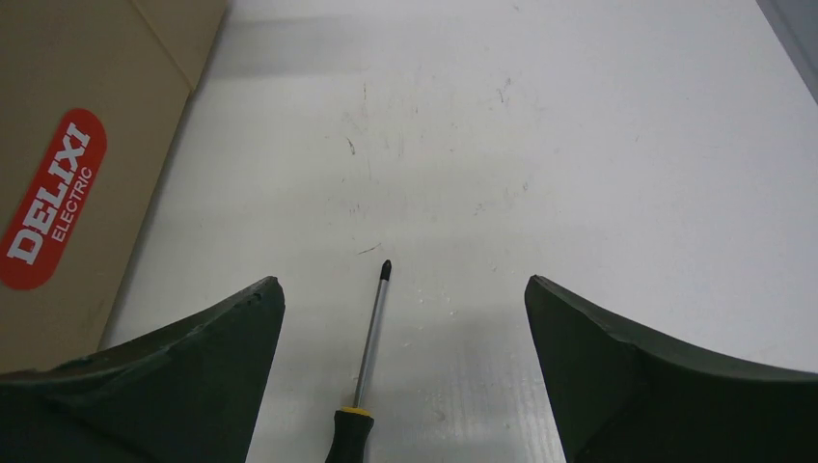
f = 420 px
Looking from the camera, on which side of the red DELIXI label located at (53,197) would you find the screwdriver located at (369,338), left or right? Format: JSON
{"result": "right"}
If I slice the image with a vertical cut through the gripper, which piece, left or right, would contain the red DELIXI label located at (53,197)? Format: JSON
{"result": "left"}
After applying np.flipud to the image, which would appear lower, the screwdriver located at (369,338) or the red DELIXI label located at (53,197)? Format: JSON
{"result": "the red DELIXI label"}
